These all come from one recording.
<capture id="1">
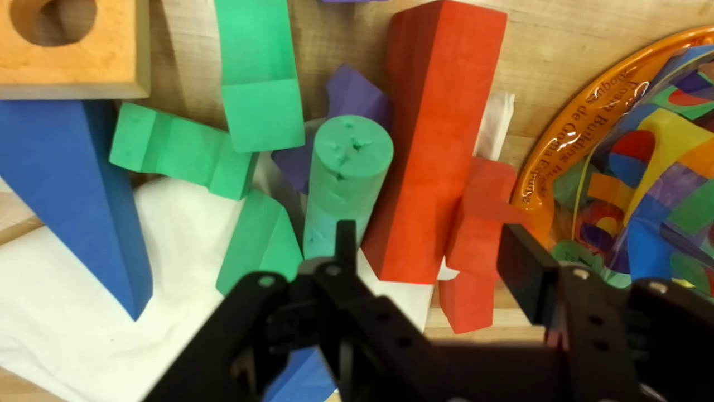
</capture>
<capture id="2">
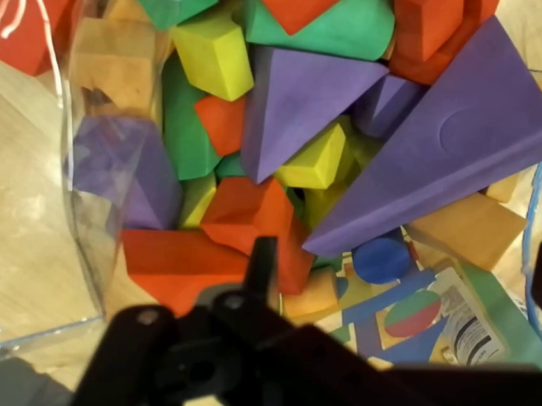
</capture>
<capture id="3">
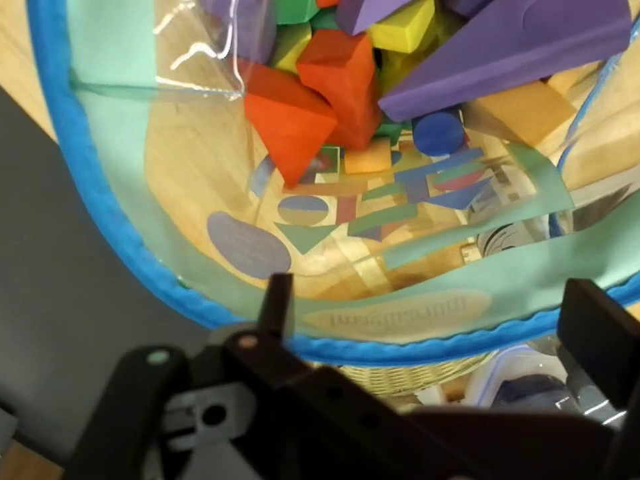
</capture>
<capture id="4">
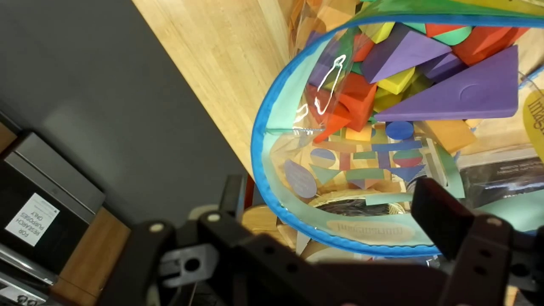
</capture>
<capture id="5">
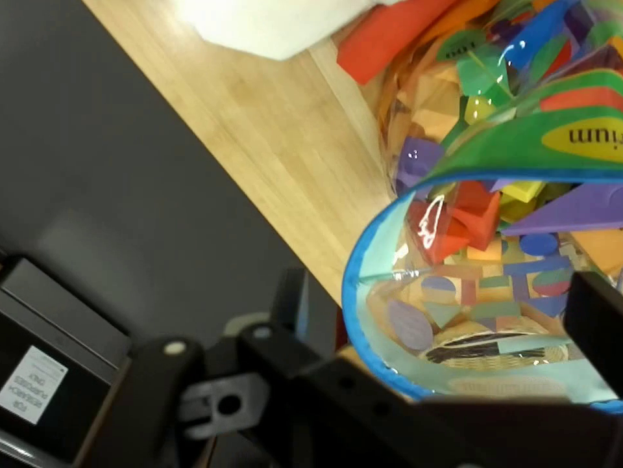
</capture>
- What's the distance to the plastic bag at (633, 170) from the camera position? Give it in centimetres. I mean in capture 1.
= 24.9
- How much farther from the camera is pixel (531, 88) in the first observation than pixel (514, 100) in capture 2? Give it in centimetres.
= 8.4
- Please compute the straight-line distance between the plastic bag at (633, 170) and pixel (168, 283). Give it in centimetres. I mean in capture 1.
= 31.7
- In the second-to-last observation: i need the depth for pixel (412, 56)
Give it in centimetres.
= 36.4
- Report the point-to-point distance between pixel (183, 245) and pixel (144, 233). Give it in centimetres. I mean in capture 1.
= 2.6
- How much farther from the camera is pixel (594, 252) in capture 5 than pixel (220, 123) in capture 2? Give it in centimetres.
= 15.2
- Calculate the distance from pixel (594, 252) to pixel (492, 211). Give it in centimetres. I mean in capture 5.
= 10.3
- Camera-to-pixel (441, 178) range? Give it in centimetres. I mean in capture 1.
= 21.8
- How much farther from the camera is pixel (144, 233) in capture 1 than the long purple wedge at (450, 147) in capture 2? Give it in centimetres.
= 4.1
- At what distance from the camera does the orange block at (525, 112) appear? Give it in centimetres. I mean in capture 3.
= 31.7
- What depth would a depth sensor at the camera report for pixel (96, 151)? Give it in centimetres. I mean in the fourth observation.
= 226.0
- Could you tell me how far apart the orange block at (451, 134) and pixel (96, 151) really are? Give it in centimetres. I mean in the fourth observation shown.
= 239.3
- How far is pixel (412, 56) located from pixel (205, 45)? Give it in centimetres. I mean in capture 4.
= 30.3
